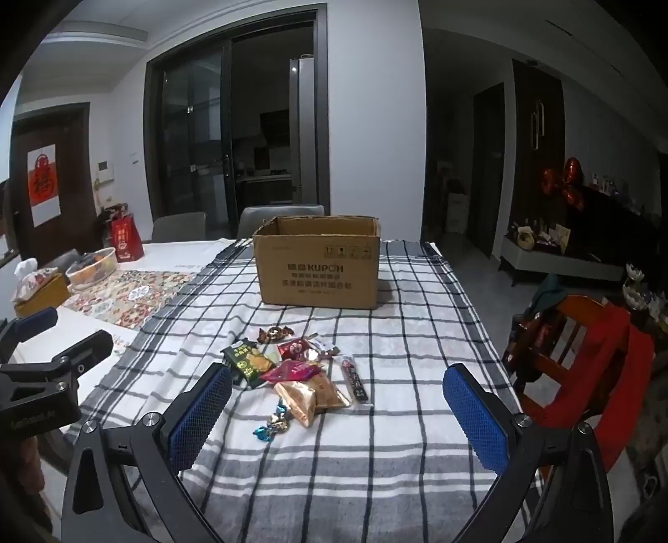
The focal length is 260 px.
I want to know how far the point at (500, 132) is from the point at (178, 149). Answer in cm. Number only.
315.3

What's the z-distance of the point at (357, 112) from the camera, in cm? Number only.
127.5

In terms of depth, which comes first from the camera: the point at (393, 273) or the point at (500, 132)?
point at (393, 273)

Let me know the depth of the point at (178, 149). Answer in cm. Number only.
156.2

